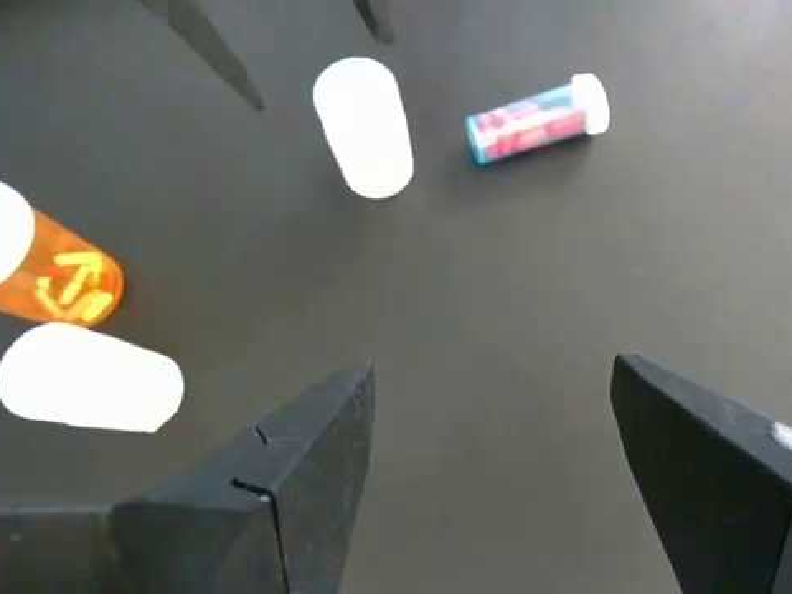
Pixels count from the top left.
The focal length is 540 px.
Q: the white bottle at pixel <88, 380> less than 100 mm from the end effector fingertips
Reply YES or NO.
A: NO
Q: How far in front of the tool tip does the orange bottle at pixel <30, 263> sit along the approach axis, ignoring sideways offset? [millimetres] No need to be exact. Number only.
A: 89
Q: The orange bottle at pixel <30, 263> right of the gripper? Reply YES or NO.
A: NO
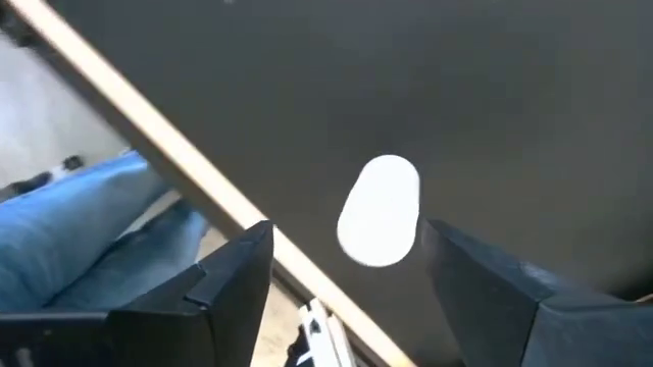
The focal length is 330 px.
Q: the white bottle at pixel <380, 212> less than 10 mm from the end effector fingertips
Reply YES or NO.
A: NO
